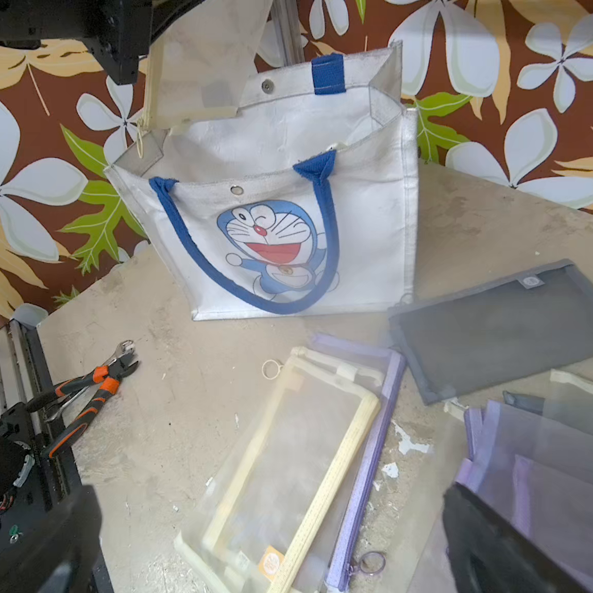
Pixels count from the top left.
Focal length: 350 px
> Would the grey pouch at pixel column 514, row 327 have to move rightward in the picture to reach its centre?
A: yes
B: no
B
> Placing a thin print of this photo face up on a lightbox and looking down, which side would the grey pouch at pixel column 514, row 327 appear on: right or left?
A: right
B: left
A
